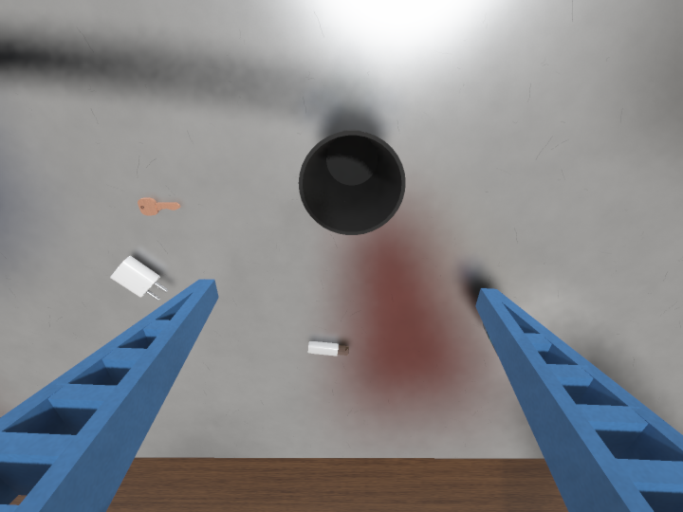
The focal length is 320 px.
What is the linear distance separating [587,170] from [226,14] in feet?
1.199

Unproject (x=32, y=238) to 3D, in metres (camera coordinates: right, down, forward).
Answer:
(-0.365, -0.021, 0.379)

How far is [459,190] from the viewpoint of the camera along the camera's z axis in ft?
1.098

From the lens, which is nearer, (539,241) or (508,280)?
(539,241)

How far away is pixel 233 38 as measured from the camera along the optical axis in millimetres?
274

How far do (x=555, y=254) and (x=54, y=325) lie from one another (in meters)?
0.660

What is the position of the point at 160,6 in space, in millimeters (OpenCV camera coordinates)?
(-150, -207, 265)

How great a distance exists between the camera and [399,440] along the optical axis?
559 millimetres

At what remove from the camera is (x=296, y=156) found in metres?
0.323

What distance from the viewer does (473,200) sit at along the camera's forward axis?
0.340m

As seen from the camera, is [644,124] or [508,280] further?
[508,280]

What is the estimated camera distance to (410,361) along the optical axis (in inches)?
18.19

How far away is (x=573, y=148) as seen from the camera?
311 mm

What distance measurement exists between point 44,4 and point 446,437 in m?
0.733

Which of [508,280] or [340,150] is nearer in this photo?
[340,150]

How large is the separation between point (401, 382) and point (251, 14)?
47.9 cm

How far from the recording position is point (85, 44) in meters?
0.280
